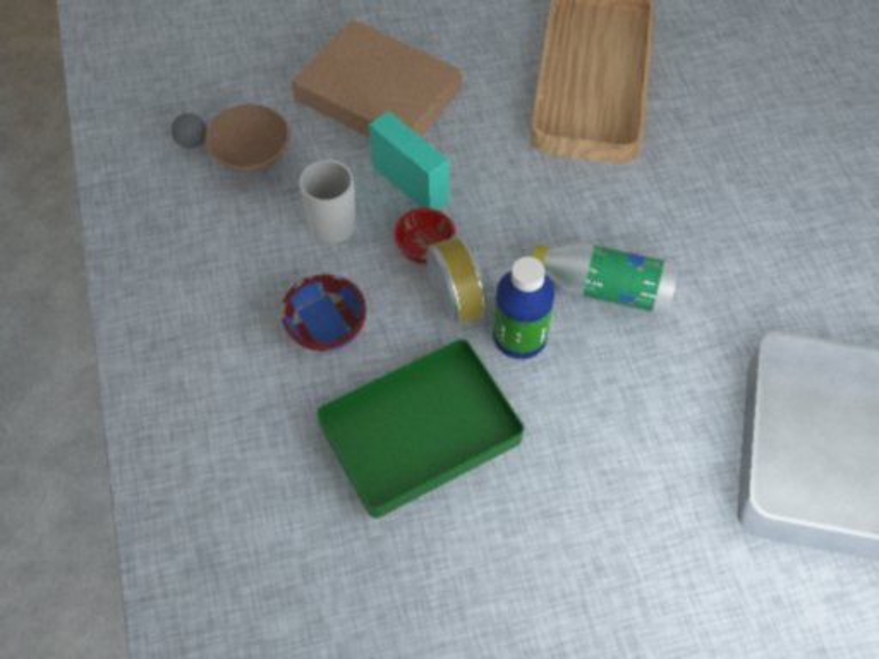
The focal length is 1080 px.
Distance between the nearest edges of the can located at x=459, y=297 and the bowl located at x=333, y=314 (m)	0.074 m
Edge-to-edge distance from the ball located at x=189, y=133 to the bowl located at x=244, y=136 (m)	0.010 m
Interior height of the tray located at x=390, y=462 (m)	0.022 m
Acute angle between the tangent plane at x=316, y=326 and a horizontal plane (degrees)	0 deg
